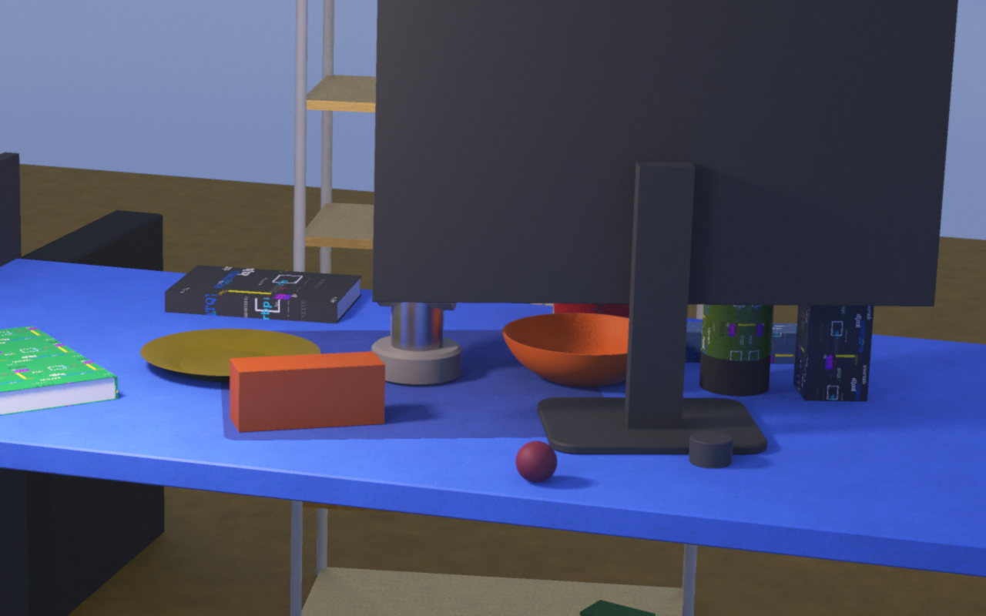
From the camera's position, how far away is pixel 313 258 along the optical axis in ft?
20.932

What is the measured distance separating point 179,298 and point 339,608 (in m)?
1.174

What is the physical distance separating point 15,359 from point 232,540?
174.1 cm

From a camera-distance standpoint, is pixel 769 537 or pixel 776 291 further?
pixel 776 291

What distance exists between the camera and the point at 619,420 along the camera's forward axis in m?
2.402

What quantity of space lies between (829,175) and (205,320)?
816 mm

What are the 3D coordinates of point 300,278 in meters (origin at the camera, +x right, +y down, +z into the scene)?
(-0.237, -0.037, 2.894)

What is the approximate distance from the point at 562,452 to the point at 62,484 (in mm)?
1632

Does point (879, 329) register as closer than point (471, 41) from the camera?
No

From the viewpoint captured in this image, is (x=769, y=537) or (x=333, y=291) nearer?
(x=769, y=537)

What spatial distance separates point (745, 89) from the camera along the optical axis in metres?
2.323

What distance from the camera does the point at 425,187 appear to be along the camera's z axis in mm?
2319

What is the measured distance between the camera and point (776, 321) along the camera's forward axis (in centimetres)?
585.8

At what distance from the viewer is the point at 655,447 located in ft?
7.616

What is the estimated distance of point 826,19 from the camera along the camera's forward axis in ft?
7.586

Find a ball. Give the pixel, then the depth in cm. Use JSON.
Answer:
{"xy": [536, 461], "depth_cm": 220.8}

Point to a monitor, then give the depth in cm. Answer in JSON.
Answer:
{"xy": [659, 172], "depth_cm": 230.9}

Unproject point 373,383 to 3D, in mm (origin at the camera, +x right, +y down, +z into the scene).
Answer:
(-122, 76, 2382)

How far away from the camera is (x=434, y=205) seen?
2.325 m
